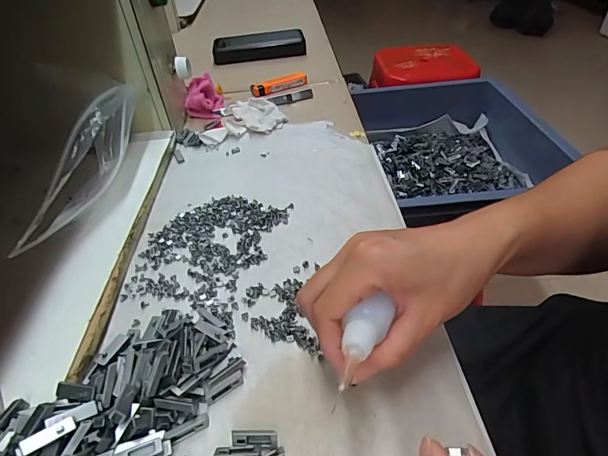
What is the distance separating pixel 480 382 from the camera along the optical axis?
35.0 centimetres

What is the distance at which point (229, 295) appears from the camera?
0.29m

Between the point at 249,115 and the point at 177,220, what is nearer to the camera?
the point at 177,220

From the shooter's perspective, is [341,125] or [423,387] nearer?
[423,387]

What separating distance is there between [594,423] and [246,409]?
0.720ft

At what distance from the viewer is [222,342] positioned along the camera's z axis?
0.830ft

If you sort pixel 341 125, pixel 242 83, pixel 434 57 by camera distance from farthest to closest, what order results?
pixel 434 57 > pixel 242 83 > pixel 341 125

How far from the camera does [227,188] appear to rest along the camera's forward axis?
38.9 centimetres

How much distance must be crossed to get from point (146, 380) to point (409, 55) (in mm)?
1322

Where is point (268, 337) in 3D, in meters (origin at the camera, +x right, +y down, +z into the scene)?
(-0.023, 0.072, 0.264)

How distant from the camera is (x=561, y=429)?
27.2cm

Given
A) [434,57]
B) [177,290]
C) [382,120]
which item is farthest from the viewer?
[434,57]

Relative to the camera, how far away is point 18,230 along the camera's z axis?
0.35 meters

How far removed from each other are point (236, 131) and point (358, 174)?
163mm

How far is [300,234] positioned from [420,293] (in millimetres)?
147

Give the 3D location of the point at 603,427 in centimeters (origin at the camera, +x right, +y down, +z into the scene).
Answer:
(18.5, 12.3, 24.9)

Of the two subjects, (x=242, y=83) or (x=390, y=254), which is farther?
(x=242, y=83)

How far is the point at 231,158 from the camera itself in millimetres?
437

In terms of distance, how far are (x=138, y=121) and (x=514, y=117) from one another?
71.4cm

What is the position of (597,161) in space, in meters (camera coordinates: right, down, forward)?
(0.225, -0.051, 0.310)

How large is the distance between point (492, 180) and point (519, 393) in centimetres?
52.4

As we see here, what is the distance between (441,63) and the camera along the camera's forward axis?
1.28 metres

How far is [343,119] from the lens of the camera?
53.9 centimetres
